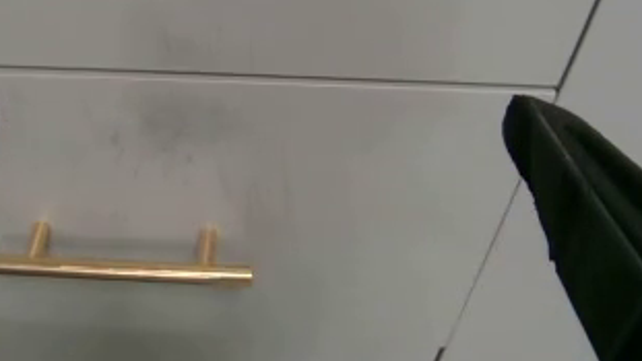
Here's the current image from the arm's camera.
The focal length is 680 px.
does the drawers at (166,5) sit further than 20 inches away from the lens no
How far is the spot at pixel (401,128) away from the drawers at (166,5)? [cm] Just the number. 13.2
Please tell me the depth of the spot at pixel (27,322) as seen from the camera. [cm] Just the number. 43.9
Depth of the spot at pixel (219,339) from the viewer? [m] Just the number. 0.480
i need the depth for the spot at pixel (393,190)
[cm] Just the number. 37.3
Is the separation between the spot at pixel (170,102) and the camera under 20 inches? yes
